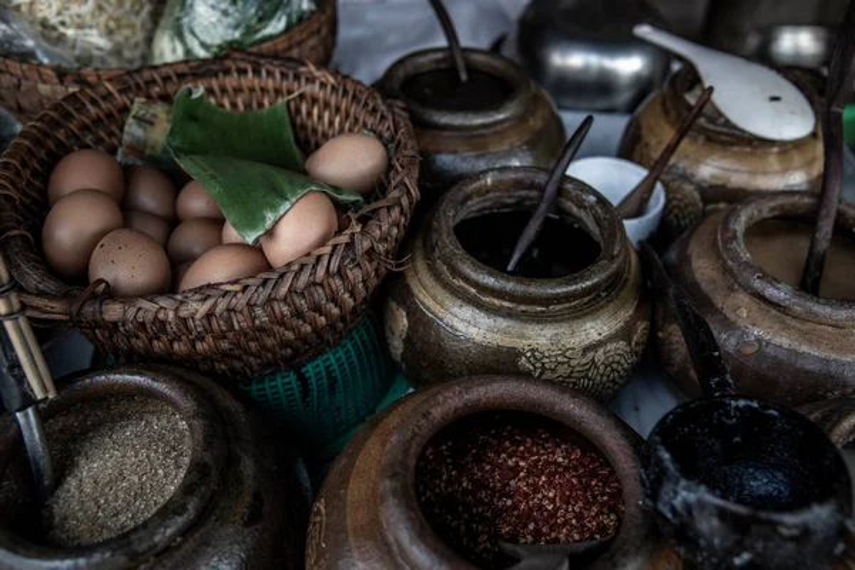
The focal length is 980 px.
Would you say the wooden spoon at [549, 194] is behind the small white bowl at [619, 187], depth-wise, from the camera's view?
no
Which one is deeper in the image, the brown egg at [77, 230] or the point at [137, 80]?
point at [137, 80]
How far from the camera would you say the blackened clay pot at [519, 308] is? I need it in cm. Round it.
58
i need the depth for the point at [697, 418]
I need it in cm. Round it.
48
Distance from the small white bowl at [619, 187] to the wooden spoon at [549, 194]? I need it in cm. Round it.
17
What is the distance between the camera and the point at [394, 124]? I need it in cm. Round it.
66
